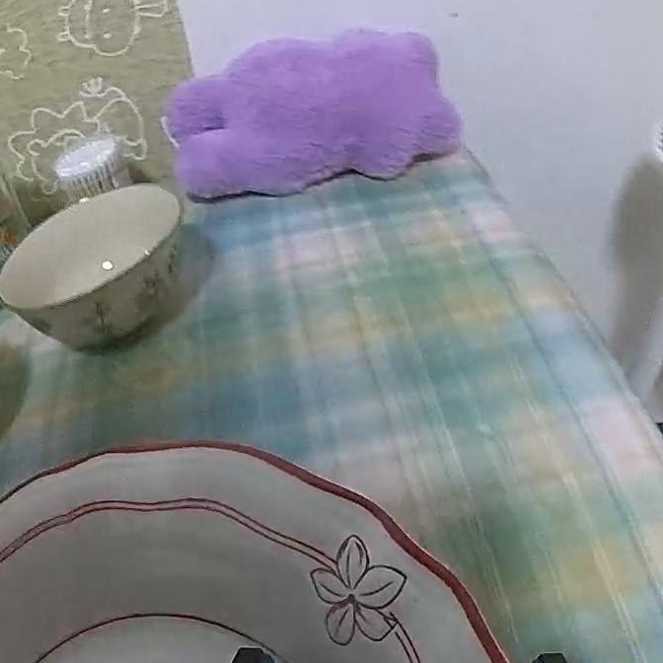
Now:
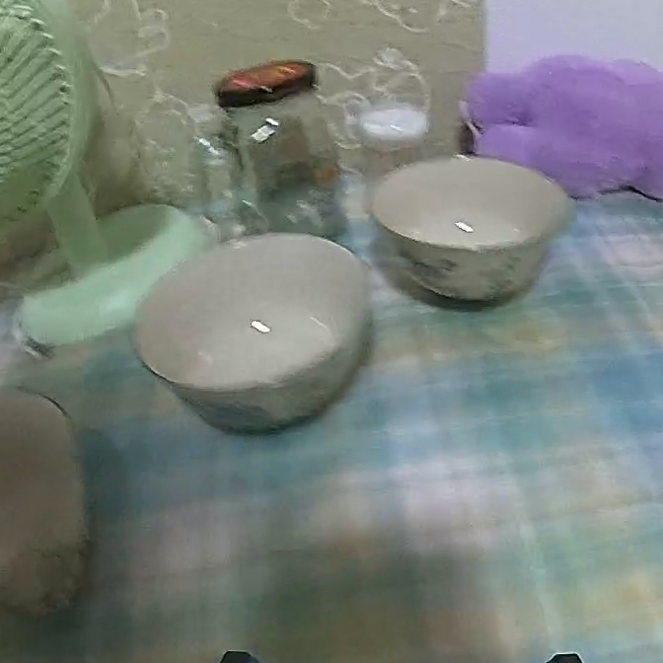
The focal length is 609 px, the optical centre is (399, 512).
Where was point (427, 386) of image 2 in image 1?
[43, 444]
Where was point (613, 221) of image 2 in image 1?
[309, 216]
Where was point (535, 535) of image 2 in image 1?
hidden
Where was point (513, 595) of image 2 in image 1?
hidden
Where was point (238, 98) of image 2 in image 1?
out of view
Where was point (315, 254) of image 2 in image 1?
out of view
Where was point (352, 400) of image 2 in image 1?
out of view
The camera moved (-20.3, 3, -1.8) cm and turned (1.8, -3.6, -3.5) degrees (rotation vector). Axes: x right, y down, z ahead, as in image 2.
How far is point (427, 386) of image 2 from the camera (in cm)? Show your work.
Match in image 1: (43, 444)
Lens distortion: too large to triangulate
Depth ~ 34.6 cm
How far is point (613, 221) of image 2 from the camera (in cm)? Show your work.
Match in image 1: (309, 216)
Lens distortion: too large to triangulate
Depth ~ 43.8 cm
